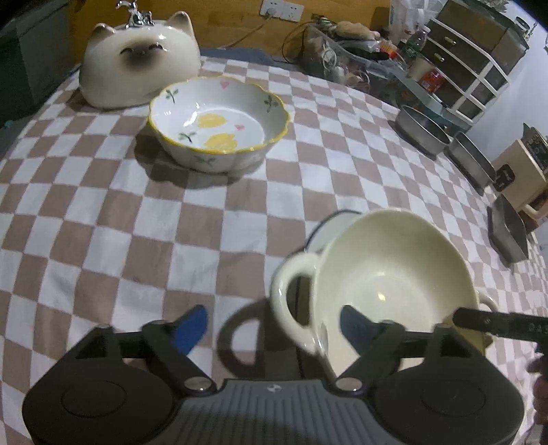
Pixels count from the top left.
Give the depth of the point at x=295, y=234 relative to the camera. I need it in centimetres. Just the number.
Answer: 23.2
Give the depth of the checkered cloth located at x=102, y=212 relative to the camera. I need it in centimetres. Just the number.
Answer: 19.1
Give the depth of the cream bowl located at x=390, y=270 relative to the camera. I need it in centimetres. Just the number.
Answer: 21.5
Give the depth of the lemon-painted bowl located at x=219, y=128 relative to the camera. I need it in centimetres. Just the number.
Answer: 26.0
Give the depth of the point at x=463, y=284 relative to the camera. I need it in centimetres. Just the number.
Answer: 19.0
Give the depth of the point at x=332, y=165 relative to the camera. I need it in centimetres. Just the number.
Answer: 29.1
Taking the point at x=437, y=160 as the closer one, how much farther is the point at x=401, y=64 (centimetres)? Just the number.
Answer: 28.3
